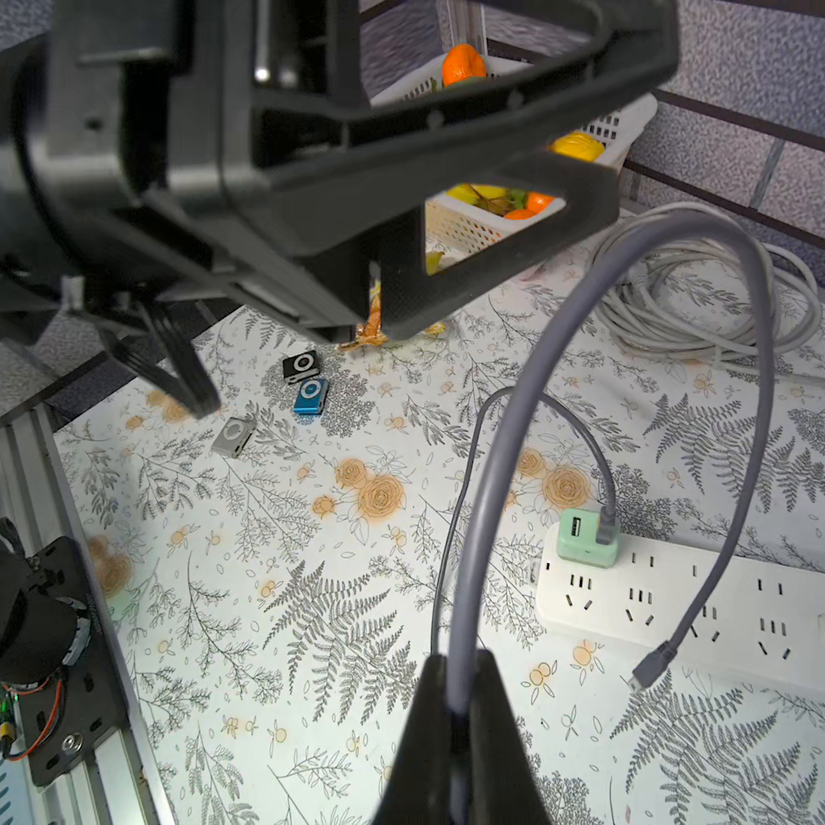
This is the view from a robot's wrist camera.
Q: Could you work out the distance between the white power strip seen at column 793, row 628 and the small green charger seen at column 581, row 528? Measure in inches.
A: 5.9 in
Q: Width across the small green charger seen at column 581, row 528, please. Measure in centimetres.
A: 4.0 cm
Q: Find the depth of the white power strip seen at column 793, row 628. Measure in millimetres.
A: 309 mm
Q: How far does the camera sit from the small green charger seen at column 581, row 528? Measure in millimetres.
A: 326 mm
